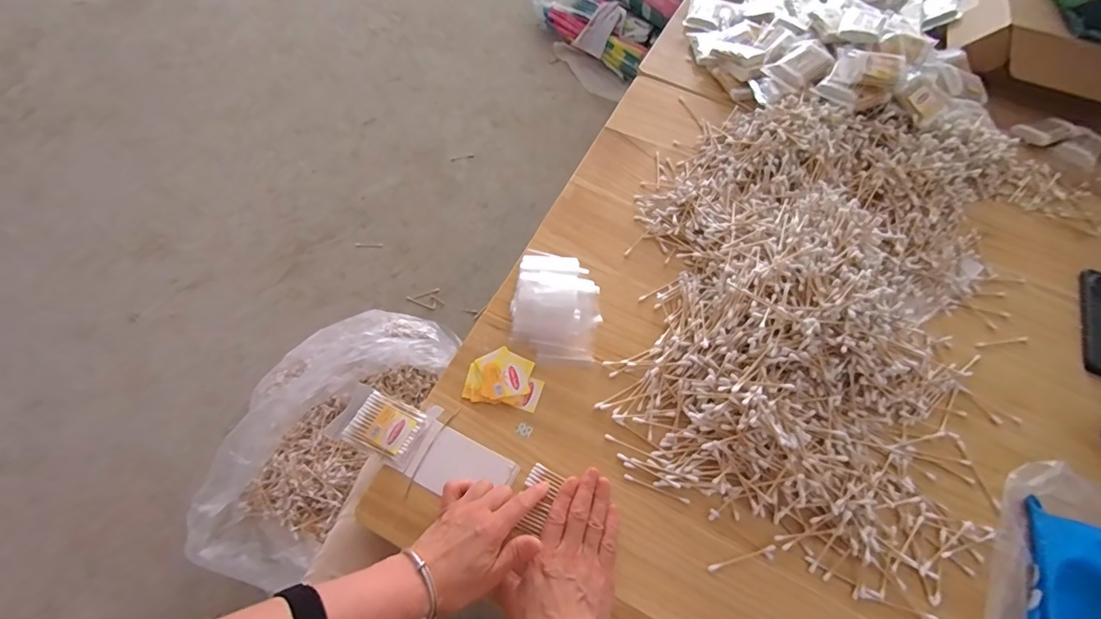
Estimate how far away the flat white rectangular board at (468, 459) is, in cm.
48.0
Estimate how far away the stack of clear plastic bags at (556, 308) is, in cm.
54.6
